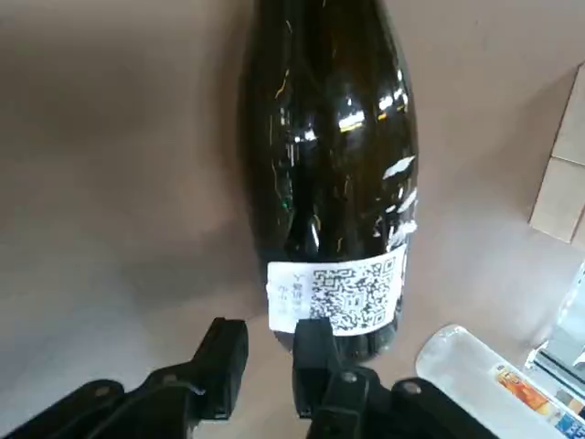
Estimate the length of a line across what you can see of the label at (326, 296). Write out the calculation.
Actual size ≈ 6.8 cm
Edges: (269, 304), (400, 287)
Apparent size = sqrt((400 - 269)^2 + (304 - 287)^2) = 132 px
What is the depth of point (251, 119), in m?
0.142
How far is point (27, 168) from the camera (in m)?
0.144
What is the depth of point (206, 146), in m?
0.181
